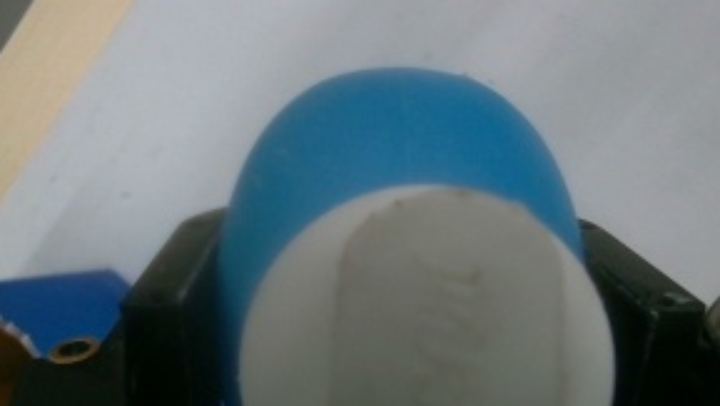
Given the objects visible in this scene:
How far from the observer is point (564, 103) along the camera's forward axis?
419mm

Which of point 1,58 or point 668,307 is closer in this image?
point 668,307

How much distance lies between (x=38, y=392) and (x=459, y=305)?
53 mm

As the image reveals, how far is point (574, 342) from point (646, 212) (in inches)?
15.39

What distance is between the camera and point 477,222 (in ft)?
0.22

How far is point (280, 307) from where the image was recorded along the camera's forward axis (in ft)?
0.22

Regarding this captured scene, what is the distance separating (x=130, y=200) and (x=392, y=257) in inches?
17.09

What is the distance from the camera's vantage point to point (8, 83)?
0.48m

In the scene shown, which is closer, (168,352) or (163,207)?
(168,352)

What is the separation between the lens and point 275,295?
67mm

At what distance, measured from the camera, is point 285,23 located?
442 millimetres

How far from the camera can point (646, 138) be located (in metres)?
0.41

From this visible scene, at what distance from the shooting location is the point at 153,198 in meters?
0.45

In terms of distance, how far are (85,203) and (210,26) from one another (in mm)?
185

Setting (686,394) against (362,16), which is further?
(362,16)

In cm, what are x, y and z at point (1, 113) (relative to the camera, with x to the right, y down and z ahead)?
(-32.8, -8.2, 47.9)

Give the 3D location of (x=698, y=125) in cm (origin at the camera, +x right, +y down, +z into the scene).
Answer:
(24.7, -5.6, 40.9)
